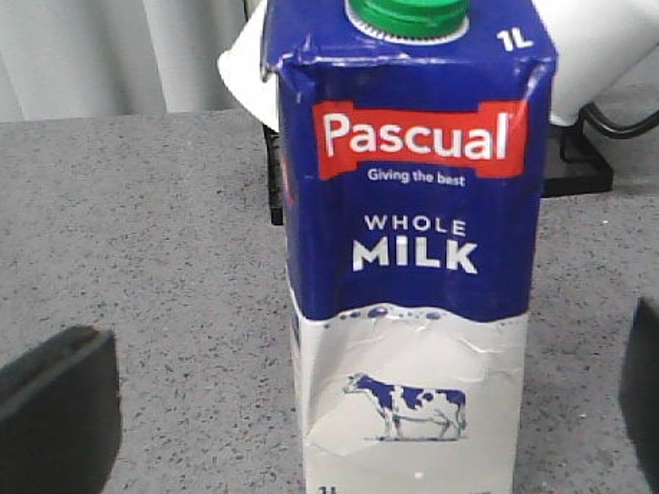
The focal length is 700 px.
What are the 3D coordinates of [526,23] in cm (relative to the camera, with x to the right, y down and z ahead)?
(5.0, -5.7, 17.5)

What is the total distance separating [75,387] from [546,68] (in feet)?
0.426

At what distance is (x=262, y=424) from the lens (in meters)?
0.327

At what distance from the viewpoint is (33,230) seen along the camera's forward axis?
0.475 metres

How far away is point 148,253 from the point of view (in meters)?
0.443

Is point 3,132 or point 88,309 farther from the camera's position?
point 3,132

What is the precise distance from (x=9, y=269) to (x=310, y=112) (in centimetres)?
33.0

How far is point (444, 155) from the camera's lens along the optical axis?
17.7cm

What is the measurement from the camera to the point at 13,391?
0.078 m

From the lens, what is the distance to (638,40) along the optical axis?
37.1cm

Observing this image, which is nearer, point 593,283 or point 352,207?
point 352,207

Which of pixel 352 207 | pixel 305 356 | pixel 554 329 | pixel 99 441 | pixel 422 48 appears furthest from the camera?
pixel 554 329

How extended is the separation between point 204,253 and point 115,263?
0.174ft

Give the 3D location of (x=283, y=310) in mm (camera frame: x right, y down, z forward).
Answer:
(-25, 35, 388)

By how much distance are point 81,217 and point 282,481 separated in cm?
26.2

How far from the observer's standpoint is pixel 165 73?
0.597 meters

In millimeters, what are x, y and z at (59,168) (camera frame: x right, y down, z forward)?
(-201, -59, 540)

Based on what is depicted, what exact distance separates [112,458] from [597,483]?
0.245 meters

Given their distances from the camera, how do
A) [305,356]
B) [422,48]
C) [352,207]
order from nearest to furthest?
[422,48] < [352,207] < [305,356]

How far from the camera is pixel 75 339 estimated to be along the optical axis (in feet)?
0.299

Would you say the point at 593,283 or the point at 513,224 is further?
the point at 593,283

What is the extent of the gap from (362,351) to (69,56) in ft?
1.547

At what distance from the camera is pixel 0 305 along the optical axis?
413mm
